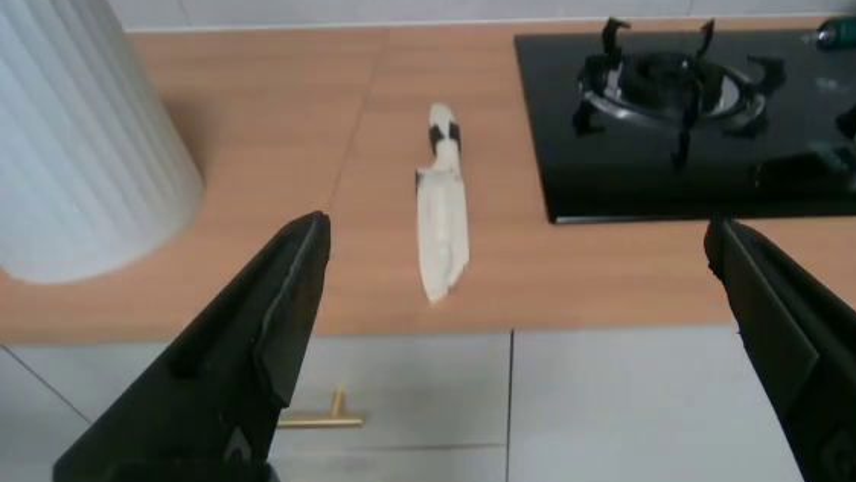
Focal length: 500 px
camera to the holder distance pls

319 millimetres from the camera.

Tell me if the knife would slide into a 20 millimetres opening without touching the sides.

No.

